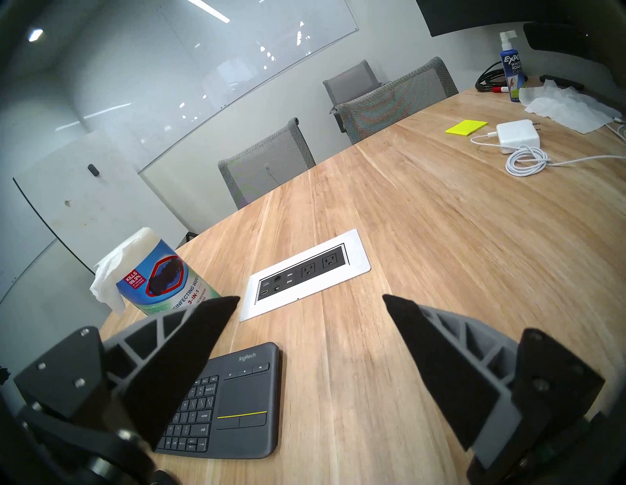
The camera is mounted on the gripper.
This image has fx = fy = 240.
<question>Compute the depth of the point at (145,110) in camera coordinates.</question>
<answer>2.16 m</answer>
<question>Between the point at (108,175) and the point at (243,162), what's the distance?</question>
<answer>1.93 m</answer>
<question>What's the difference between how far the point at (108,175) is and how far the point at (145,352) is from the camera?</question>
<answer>1.97 m</answer>
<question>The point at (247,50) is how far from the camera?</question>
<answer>1.97 m</answer>
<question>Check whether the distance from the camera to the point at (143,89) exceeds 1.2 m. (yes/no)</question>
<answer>yes</answer>
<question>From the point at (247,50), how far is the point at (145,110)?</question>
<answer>1.20 m</answer>
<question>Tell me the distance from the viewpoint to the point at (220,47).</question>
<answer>1.93 m</answer>
